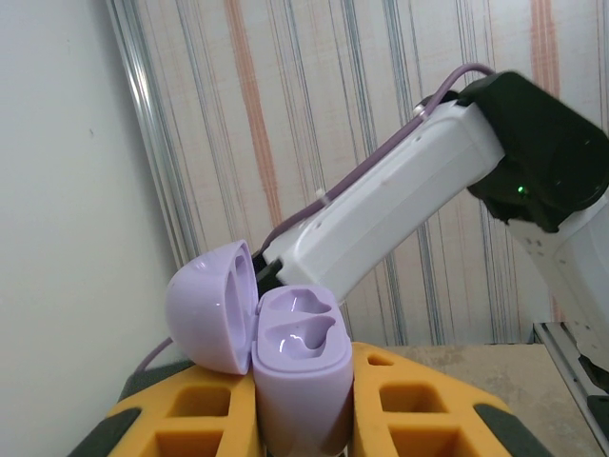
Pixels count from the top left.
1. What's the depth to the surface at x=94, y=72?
about 799 mm
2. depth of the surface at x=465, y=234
about 707 mm
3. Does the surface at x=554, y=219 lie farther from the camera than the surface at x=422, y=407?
yes
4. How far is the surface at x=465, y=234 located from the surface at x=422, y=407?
about 699 mm
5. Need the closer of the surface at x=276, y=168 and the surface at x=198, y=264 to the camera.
the surface at x=198, y=264
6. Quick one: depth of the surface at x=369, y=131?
about 720 mm
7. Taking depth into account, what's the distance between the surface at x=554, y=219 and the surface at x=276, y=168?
about 581 mm
